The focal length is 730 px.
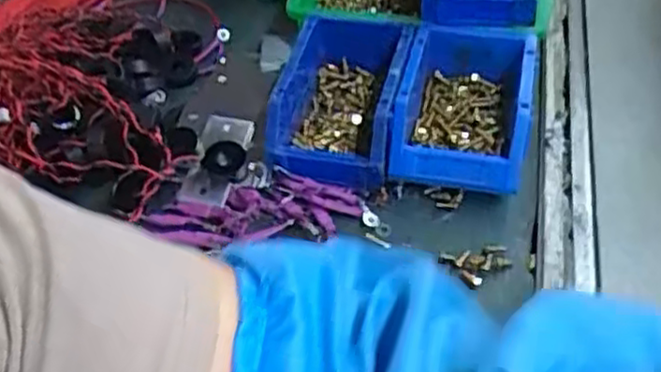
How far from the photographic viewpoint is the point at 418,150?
59.9 centimetres

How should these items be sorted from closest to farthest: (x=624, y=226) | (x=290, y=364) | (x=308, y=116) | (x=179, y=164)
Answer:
(x=290, y=364) → (x=179, y=164) → (x=308, y=116) → (x=624, y=226)

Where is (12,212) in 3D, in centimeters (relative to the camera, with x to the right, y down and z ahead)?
(-9.9, 0.8, 23.0)

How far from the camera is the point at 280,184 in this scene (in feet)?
2.02

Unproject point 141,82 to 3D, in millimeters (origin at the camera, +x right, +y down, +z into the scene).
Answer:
(-178, -97, 700)

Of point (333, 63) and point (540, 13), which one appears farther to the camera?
point (540, 13)

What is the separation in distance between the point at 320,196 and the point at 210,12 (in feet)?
1.06

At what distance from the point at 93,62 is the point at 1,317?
500 millimetres

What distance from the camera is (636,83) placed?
0.75 m

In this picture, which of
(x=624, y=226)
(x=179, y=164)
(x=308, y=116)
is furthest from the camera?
(x=624, y=226)

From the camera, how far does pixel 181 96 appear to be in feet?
2.32

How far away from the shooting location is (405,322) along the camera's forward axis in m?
0.27

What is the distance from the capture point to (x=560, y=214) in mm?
610

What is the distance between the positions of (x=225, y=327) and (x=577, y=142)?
51.9 cm

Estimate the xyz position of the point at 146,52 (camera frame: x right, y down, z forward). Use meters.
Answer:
(-0.183, -0.132, 0.736)

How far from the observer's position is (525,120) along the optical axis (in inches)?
23.44

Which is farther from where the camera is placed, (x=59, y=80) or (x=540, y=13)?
(x=540, y=13)

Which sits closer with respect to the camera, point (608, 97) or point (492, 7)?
point (492, 7)

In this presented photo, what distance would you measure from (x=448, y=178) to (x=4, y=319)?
1.394 feet

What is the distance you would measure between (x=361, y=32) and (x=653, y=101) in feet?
1.03

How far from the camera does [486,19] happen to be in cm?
65.8

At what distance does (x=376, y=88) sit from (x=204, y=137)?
16.5 centimetres

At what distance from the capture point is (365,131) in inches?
25.75
